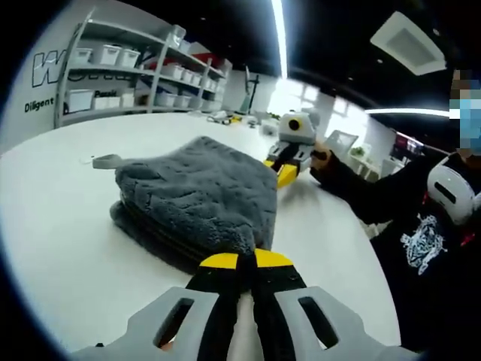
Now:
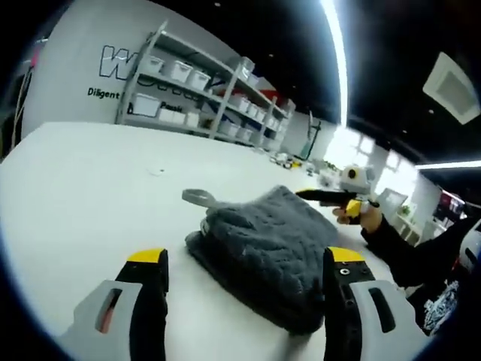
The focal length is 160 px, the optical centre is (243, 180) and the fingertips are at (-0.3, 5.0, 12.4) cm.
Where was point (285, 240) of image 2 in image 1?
[198, 184]
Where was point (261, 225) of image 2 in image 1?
[173, 174]
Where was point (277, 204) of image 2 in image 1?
[197, 154]
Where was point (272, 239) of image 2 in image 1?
[182, 186]
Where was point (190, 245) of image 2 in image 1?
[113, 216]
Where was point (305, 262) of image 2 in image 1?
[222, 204]
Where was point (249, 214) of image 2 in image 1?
[160, 166]
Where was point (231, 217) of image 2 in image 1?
[136, 172]
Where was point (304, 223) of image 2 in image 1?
[227, 167]
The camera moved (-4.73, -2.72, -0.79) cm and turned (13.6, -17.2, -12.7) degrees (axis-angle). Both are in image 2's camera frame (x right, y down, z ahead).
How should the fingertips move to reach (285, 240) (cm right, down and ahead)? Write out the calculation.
Match in image 1: (198, 184)
Lens distortion: too large to triangulate
Depth by eye ≈ 15.0 cm
Right of the camera ≈ 4.2 cm
Down from the camera ≈ 6.1 cm
Offset = (right, down, depth) − fingertips = (4.2, 6.1, 15.0) − (-0.3, 5.0, 12.4) = (4.5, 1.1, 2.6) cm
Between the fingers? no
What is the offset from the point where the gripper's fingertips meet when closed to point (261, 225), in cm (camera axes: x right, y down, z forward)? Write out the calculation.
Match in image 1: (173, 174)
Lens distortion: too large to triangulate
Depth by eye ≈ 16.2 cm
Right of the camera ≈ 1.9 cm
Down from the camera ≈ 4.7 cm
Offset = (right, down, depth) − fingertips = (1.9, 4.7, 16.2) − (-0.3, 5.0, 12.4) = (2.2, -0.3, 3.8) cm
Between the fingers? no
